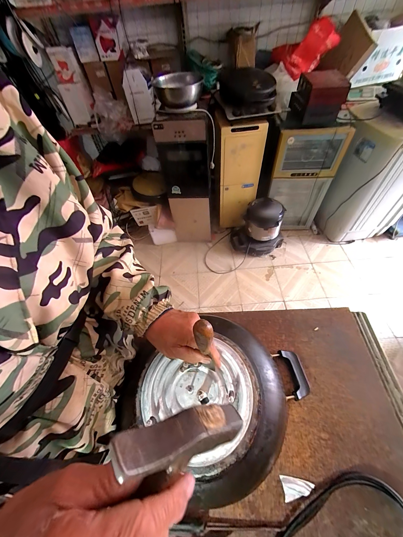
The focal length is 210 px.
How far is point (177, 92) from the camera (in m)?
1.00
